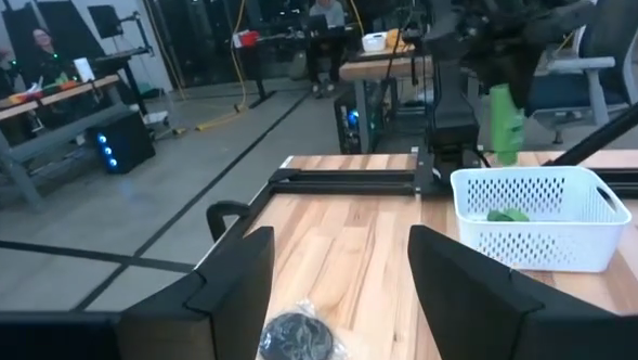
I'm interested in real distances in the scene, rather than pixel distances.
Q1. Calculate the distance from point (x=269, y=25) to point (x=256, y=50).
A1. around 1.2 ft

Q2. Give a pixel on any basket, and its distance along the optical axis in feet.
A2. (x=539, y=213), 1.9 ft

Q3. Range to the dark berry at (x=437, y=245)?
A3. I can't spot any dark berry.

